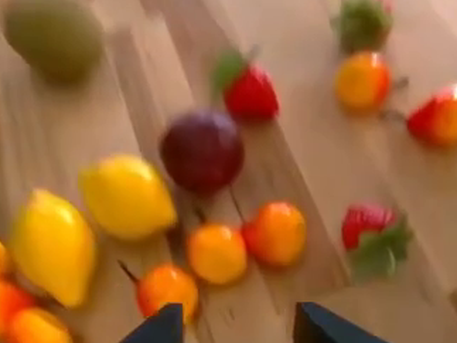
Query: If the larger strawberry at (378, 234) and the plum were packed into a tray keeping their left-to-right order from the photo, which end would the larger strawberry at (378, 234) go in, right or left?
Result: right
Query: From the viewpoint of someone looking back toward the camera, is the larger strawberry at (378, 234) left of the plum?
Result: yes
